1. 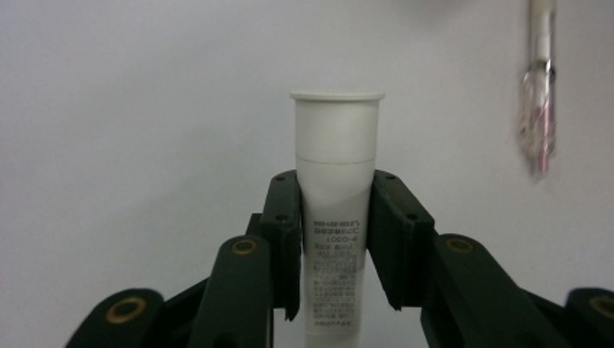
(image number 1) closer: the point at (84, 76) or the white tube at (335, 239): white tube at (335, 239)
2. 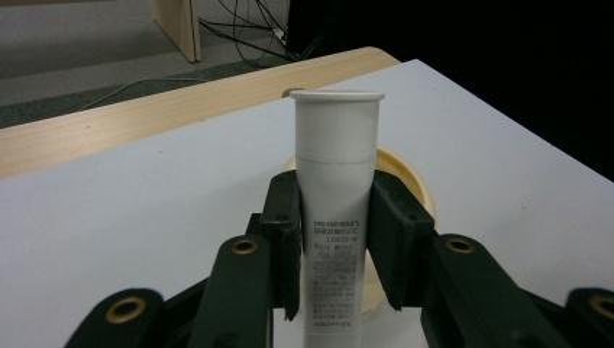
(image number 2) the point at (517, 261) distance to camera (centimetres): 29.3
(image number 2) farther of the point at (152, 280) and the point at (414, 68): point at (414, 68)
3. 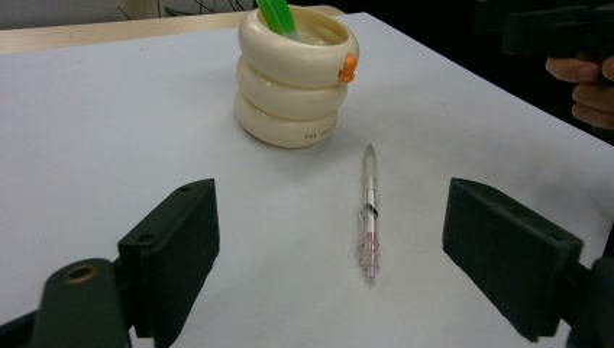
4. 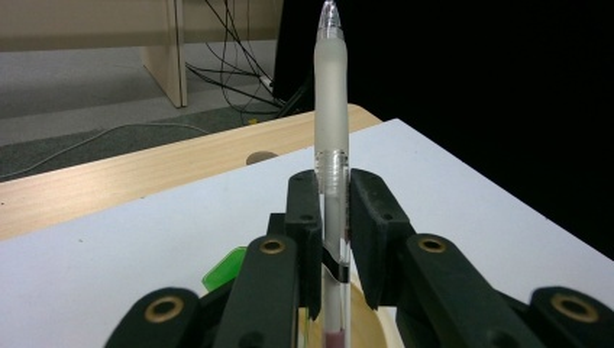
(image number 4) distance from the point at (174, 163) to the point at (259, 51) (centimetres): 153.9
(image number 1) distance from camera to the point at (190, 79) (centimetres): 16.6
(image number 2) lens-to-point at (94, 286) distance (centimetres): 21.9
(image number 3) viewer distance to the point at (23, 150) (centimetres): 23.2
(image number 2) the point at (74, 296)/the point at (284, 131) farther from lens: point at (284, 131)
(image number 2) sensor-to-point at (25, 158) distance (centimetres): 30.3
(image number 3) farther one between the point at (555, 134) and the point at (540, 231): point at (555, 134)
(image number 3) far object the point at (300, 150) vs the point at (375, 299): point at (300, 150)
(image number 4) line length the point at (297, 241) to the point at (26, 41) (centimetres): 158.6
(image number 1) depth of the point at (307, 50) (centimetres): 17.4
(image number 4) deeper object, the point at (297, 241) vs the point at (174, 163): point at (174, 163)
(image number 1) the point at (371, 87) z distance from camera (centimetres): 17.1
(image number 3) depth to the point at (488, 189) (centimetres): 8.8
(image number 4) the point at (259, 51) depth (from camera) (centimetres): 175.6
